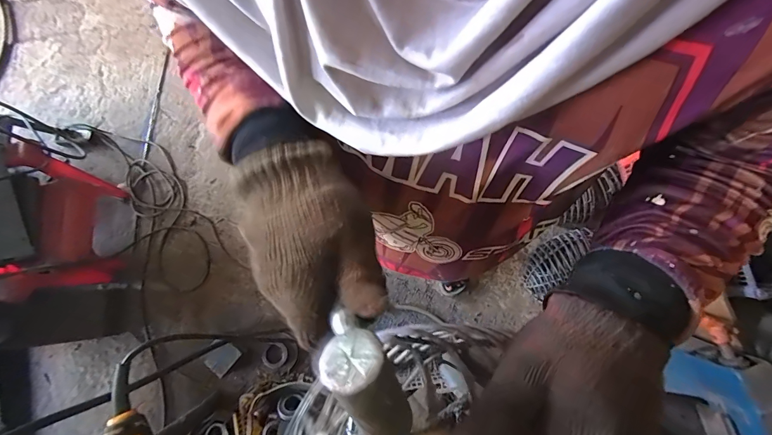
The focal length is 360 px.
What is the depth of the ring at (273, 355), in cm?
122.0
